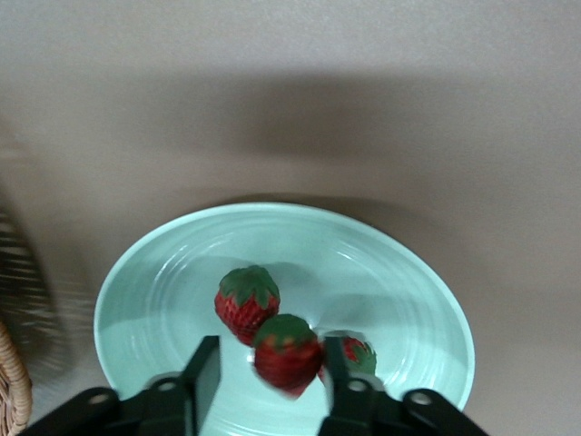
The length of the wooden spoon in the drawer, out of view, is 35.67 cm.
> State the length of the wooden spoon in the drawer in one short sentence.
The wooden spoon in the drawer is 35.67 cm long.
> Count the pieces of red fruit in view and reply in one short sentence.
There are three pieces of red fruit in view.
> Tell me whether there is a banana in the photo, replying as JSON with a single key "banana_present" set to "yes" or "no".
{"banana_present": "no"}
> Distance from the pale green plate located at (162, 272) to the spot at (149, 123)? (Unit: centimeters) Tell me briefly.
It comes to 7.6 centimeters.
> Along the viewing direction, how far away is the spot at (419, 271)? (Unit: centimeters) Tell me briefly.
It's 15.1 centimeters away.
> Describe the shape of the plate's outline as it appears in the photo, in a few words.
A rounded oval
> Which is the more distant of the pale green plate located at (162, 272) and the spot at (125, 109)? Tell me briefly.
Looks like the pale green plate located at (162, 272).
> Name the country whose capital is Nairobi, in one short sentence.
Nairobi is the capital of Kenya.
